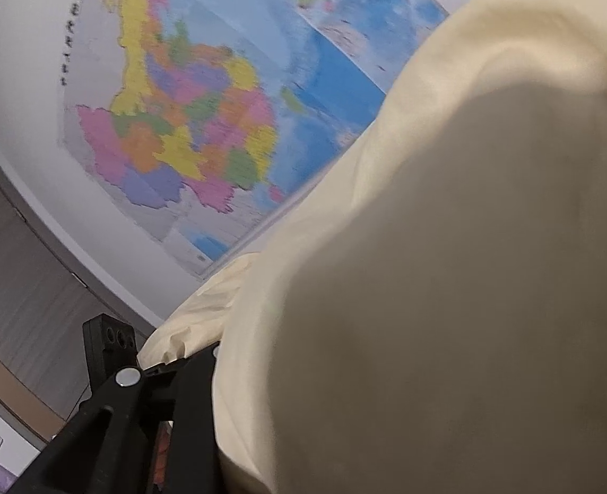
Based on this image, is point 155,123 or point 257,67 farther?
point 155,123

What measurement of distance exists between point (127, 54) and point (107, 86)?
12.0cm

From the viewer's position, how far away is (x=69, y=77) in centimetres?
58.1

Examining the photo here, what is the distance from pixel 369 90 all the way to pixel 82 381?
165.0 centimetres

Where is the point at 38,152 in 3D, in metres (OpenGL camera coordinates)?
(-1.062, 0.332, -0.942)

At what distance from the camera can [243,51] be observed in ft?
1.305

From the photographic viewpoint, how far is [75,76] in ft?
1.870

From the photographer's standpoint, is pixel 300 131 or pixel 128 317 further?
pixel 128 317

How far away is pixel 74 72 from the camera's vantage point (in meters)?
0.561

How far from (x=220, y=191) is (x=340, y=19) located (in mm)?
413

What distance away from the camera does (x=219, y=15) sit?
14.46 inches

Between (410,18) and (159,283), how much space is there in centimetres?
119.1

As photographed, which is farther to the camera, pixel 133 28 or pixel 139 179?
pixel 139 179

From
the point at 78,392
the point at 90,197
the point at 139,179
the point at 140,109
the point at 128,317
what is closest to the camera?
the point at 140,109

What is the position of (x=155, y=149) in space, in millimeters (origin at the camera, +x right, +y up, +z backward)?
(-321, 200, -629)

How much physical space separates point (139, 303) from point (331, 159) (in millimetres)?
1428

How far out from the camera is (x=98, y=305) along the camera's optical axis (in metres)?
1.399

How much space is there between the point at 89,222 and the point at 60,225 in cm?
49.7

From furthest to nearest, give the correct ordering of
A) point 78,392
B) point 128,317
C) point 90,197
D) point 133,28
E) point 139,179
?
point 128,317
point 78,392
point 90,197
point 139,179
point 133,28

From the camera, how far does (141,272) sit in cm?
119.3

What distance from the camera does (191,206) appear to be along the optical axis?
2.357 feet

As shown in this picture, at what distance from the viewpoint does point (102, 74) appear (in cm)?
53.0

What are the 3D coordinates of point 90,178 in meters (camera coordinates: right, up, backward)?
(-0.670, 0.192, -0.854)
